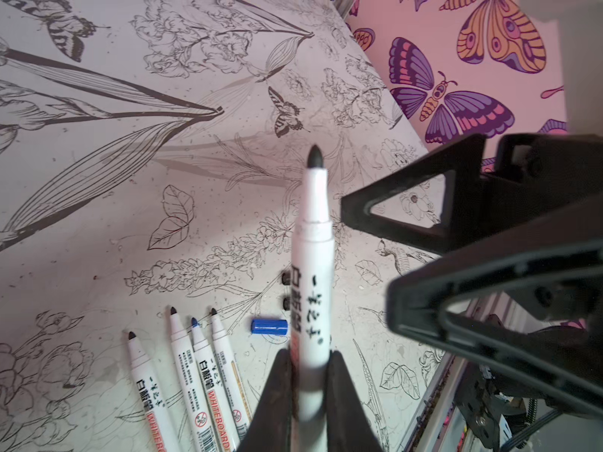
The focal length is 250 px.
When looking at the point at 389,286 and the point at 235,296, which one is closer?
the point at 389,286

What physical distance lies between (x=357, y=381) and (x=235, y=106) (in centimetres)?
35.1

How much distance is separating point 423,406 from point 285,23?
2.069 feet

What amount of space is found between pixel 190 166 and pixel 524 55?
615 mm

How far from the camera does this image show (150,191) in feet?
0.82

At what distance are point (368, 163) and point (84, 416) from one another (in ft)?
1.45

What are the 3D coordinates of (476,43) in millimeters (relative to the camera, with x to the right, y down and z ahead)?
(357, -349, 502)

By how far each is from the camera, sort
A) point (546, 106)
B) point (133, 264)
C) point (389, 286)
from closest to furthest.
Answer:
point (389, 286) → point (133, 264) → point (546, 106)

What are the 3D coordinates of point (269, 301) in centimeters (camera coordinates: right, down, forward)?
(-3.4, 7.3, 26.6)

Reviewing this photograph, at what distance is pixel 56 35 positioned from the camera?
259 mm

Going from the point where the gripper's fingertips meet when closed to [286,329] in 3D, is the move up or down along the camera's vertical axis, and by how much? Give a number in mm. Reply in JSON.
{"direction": "down", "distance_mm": 46}

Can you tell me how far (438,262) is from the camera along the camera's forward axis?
0.07 m

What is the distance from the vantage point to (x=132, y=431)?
0.18 meters

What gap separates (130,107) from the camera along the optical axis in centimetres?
27.0

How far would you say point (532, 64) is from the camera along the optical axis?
0.46 meters

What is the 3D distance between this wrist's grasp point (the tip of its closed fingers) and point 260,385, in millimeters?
170

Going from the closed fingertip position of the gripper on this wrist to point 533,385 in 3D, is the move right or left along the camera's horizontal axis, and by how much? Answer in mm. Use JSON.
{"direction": "right", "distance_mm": 62}

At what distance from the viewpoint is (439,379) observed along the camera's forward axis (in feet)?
1.13

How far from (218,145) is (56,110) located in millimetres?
142

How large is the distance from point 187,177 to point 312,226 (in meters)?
0.24

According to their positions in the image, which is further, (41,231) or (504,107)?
(504,107)

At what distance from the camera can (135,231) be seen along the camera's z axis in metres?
0.23

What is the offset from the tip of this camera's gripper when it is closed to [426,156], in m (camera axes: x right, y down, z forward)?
(0.063, -0.083, 0.035)

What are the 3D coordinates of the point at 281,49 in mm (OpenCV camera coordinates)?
(-35, -294, 448)

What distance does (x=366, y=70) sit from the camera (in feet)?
1.92

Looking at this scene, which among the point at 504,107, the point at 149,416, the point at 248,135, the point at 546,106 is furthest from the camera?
the point at 504,107
